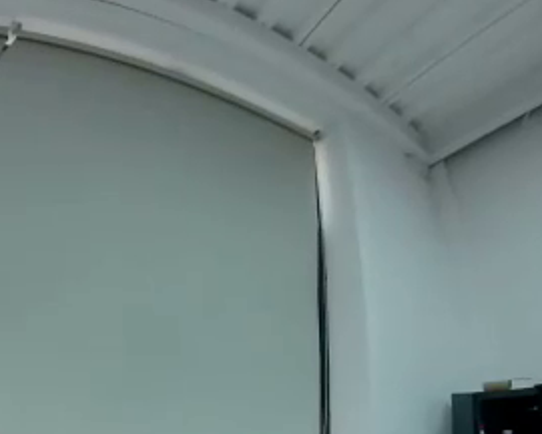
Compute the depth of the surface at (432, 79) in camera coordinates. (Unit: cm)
197.2
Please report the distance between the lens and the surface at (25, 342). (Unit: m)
0.722
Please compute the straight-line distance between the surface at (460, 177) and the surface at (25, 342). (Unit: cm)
278.3
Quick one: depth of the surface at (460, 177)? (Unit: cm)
222.3
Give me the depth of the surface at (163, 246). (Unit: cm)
115.2
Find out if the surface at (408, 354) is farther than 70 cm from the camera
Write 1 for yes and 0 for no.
1
